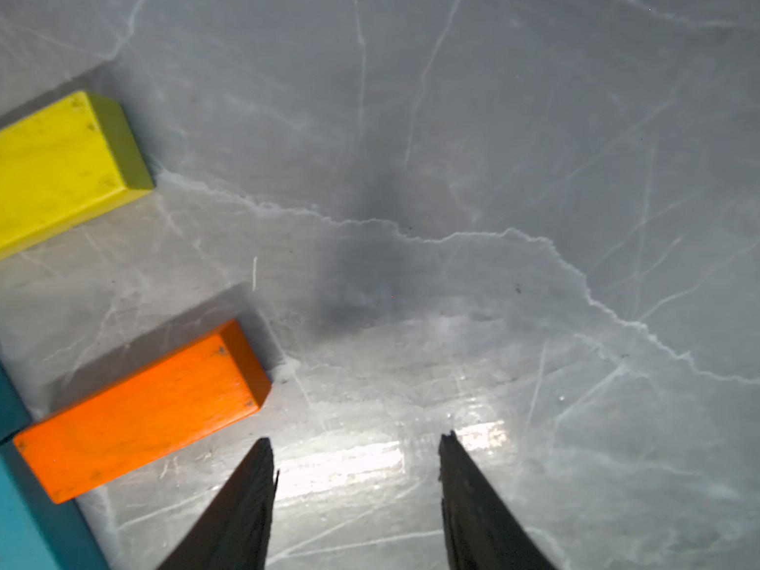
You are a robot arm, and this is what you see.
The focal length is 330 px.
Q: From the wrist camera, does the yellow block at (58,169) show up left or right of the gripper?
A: left
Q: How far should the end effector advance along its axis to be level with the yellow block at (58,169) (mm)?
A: 40 millimeters
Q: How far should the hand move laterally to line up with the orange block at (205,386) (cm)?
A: left by 5.2 centimeters
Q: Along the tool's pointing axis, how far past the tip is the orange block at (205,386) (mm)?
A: 20 millimeters
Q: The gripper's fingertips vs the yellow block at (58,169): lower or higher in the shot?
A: lower
